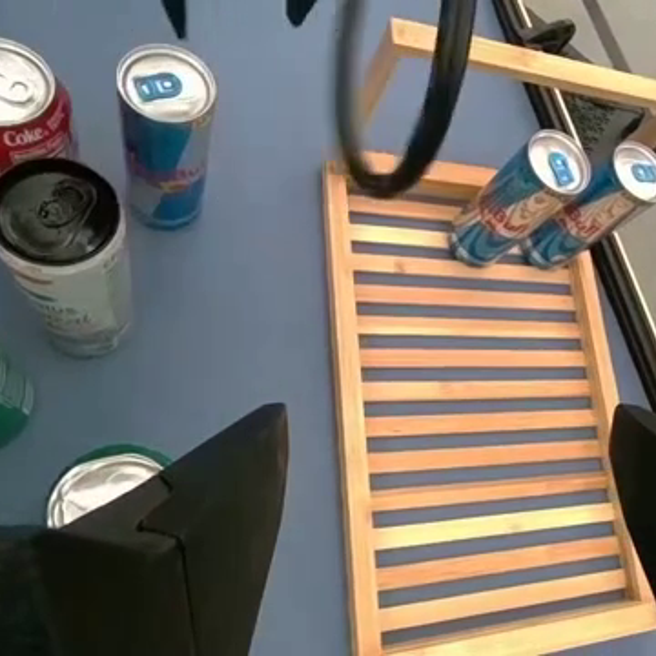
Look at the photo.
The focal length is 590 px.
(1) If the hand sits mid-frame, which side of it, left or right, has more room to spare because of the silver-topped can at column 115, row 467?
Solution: right
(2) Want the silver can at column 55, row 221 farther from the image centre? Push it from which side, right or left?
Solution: right
